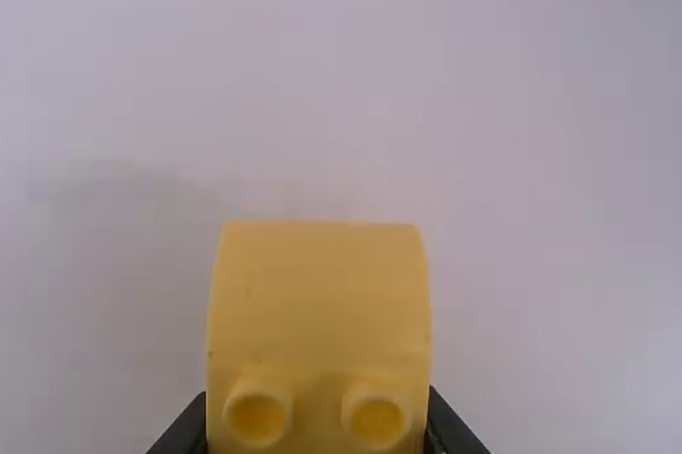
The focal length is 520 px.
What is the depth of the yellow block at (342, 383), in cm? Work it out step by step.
True size ≈ 2.9 cm
Edge pixels: (207, 381), (427, 385)
Apparent size = √((427 - 207)² + (385 - 381)²) = 220 px
Depth = focal length · true size / apparent size = 520 · 2.9 / 220 = 6.9 cm
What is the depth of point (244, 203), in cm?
13.9
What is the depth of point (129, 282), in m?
0.137
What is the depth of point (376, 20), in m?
0.144
